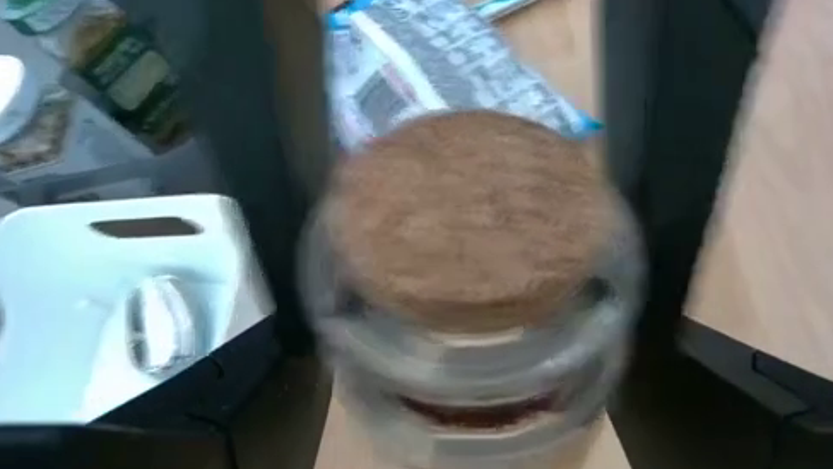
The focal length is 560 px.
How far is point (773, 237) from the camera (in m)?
0.231
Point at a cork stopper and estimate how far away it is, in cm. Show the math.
Pixel: (471, 207)
Edges: (333, 176), (593, 263)
Apparent span = √((593 − 333)² + (263 − 176)²) = 274 px
Physical span ≈ 3.1 cm
Distance = focal length × physical span ÷ apparent span = 560 × 3.1 ÷ 274 = 6.3 cm
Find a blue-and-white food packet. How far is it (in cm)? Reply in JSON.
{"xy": [421, 59], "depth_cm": 27.0}
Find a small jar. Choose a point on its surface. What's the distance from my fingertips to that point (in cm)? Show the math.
Where the fingertips would meet: pixel (455, 301), depth ≈ 11.0 cm
Small jar: pixel (36, 129), depth ≈ 25.7 cm
Ahead = object depth − fingertip depth = 25.7 − 11.0 = 14.7 cm
Right of the fingertips ≈ -18.2 cm
Down from the fingertips ≈ -5.4 cm
Straight-line distance = √(ahead² + right² + down²) = √(14.7² + (-18.2)² + (-5.4)²) = 24.0 cm
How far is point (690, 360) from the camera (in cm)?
7.2
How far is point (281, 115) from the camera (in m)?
0.065
